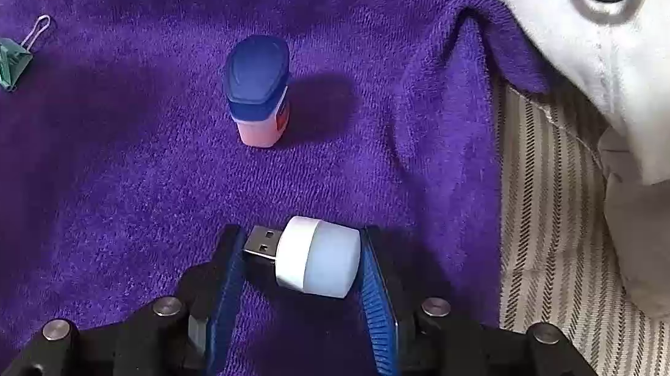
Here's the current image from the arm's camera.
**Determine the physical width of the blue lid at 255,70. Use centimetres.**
2.2 centimetres, roughly.

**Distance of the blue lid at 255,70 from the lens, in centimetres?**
12.7 centimetres from the camera.

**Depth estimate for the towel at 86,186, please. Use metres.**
That's 0.142 metres.

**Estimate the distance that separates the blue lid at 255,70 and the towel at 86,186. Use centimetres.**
Roughly 9.0 centimetres.

